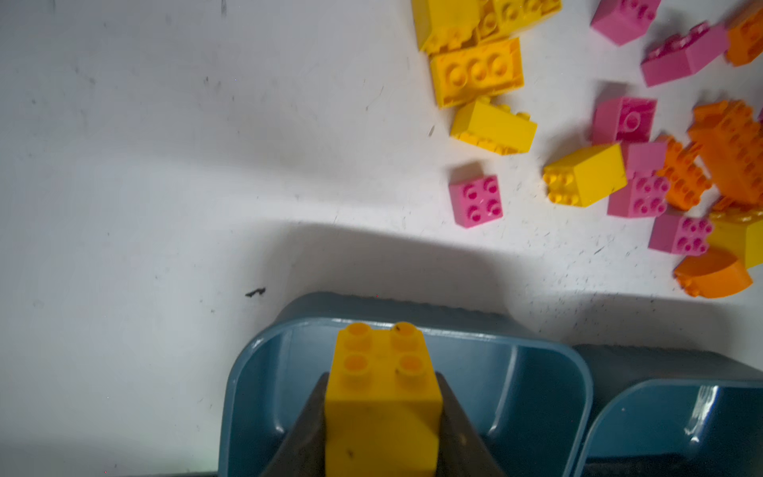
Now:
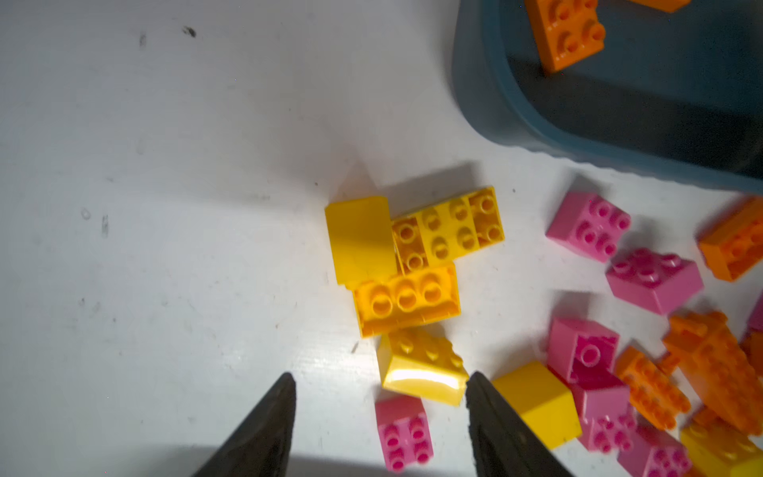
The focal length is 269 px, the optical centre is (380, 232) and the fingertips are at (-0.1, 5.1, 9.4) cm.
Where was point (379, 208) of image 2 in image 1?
out of view
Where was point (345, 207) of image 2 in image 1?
out of view
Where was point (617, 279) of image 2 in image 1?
[651, 62]
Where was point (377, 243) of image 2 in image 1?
out of view
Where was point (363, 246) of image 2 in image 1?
out of view
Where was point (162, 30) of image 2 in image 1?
out of view
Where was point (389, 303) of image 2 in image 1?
[463, 77]
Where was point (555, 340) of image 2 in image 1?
[599, 122]
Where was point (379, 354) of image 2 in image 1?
[454, 130]
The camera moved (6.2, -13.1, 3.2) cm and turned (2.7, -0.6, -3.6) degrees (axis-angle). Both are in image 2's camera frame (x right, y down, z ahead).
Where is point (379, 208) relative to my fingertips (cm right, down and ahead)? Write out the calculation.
Same point in image 1: out of view, so can't triangulate
Depth by eye ≈ 13.4 cm
Right of the camera = (x - centre x) × depth / focal length = (379 - 380) × 13.4 / 269 = 0.0 cm
Down from the camera = (y - centre y) × depth / focal length = (208 - 232) × 13.4 / 269 = -1.2 cm
Offset = (right, down, depth) - fingertips = (0.0, -1.2, 13.4) - (-0.1, 5.1, 9.4) = (0.1, -6.3, 4.0) cm
Is that point where the fingertips would close? no
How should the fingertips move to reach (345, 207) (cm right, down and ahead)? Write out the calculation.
Same point in image 1: out of view, so can't triangulate
Depth by eye ≈ 13.2 cm
Right of the camera = (x - centre x) × depth / focal length = (345 - 380) × 13.2 / 269 = -1.7 cm
Down from the camera = (y - centre y) × depth / focal length = (207 - 232) × 13.2 / 269 = -1.2 cm
Offset = (right, down, depth) - fingertips = (-1.7, -1.2, 13.2) - (-0.1, 5.1, 9.4) = (-1.6, -6.3, 3.8) cm
Is that point where the fingertips would close? no
